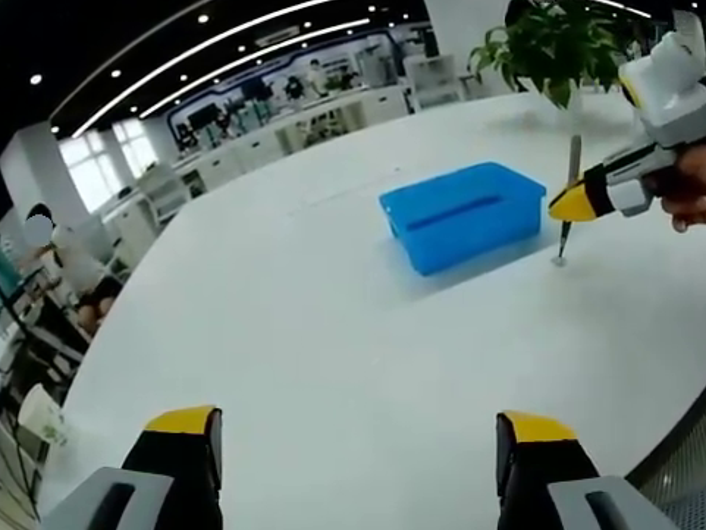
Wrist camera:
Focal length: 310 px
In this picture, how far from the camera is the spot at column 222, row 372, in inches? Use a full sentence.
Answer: Relative to the camera, the spot at column 222, row 372 sits at a depth of 11.2 inches.
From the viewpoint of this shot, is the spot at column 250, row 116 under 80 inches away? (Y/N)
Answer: N
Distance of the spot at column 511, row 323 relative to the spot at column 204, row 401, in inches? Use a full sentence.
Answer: Taking depth into account, the spot at column 204, row 401 and the spot at column 511, row 323 are 11.4 inches apart.
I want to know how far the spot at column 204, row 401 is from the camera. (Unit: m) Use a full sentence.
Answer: Along the camera's viewing axis, the spot at column 204, row 401 is 0.257 metres out.
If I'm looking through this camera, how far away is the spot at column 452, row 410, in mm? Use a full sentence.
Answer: The range from the camera to the spot at column 452, row 410 is 187 millimetres.
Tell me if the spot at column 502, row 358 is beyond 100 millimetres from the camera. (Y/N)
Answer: Y
